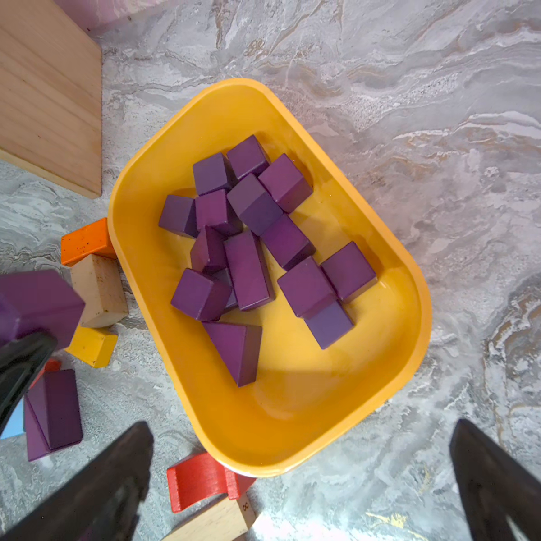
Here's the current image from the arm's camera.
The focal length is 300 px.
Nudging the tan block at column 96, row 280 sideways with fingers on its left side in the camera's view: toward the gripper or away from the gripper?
toward the gripper

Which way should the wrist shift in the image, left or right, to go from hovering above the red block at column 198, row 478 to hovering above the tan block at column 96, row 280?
left

